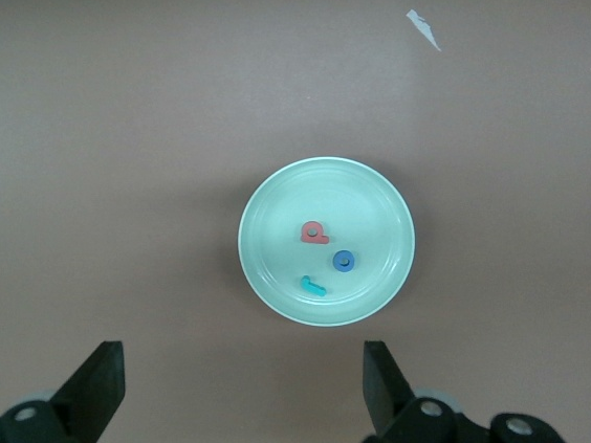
To line the gripper up with the pinkish-red letter at (314, 233), it needs to move six centimetres to the right.
Along the tool axis, the pinkish-red letter at (314, 233) sits beyond the tool tip by thirty-one centimetres.
